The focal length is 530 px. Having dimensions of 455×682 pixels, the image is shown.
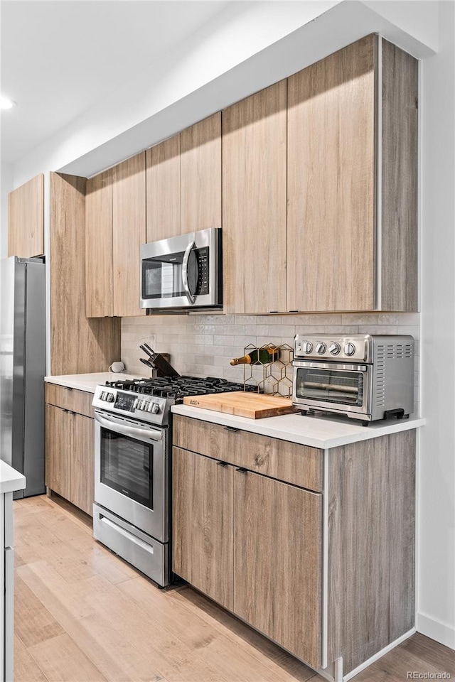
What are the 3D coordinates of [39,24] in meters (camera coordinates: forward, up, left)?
(2.56, 1.53, 0.91)

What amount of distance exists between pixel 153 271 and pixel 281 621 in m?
2.08

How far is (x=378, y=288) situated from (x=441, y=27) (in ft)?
3.60

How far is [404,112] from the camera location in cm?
211

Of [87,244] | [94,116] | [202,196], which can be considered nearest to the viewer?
[202,196]

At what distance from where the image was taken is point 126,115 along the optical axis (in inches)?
122

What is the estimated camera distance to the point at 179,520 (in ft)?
8.29

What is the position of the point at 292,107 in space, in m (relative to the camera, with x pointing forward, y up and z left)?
(2.34, 1.03, -0.29)

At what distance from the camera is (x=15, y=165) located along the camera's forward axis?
475 centimetres

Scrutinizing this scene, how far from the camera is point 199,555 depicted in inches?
94.6

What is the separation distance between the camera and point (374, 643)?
6.70 feet

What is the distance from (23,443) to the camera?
3.93 meters

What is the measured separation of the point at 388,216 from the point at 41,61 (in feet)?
7.07

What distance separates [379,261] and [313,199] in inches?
16.8

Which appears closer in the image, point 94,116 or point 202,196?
point 202,196

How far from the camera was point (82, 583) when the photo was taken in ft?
8.64

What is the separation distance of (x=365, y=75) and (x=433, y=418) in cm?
139

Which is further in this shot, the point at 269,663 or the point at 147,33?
the point at 147,33

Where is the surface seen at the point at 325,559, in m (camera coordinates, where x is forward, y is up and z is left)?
(1.86, -0.77, -0.35)

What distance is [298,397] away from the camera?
7.56 ft

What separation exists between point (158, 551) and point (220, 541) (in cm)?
46

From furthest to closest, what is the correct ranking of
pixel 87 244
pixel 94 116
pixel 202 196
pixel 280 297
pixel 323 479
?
pixel 87 244, pixel 94 116, pixel 202 196, pixel 280 297, pixel 323 479

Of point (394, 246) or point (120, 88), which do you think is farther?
point (120, 88)
